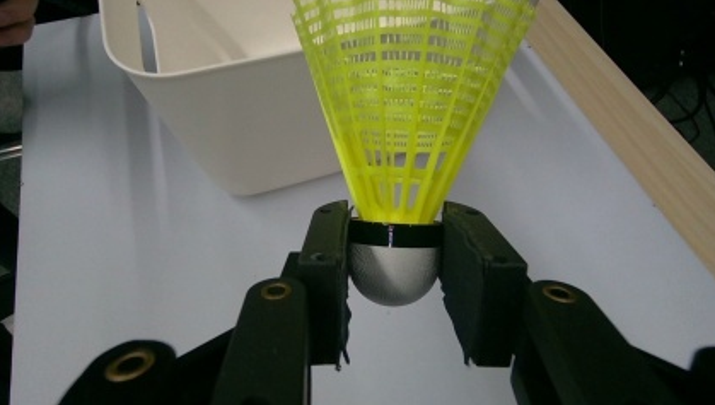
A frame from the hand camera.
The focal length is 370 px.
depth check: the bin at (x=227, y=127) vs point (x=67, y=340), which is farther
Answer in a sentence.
It's point (x=67, y=340).
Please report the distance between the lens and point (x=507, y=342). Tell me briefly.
Roughly 7.3 cm from the viewpoint.
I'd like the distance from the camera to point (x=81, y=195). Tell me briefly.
Roughly 31.4 cm.
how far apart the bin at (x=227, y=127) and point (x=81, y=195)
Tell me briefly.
About 18.7 cm apart.
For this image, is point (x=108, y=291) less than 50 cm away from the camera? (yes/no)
Yes.
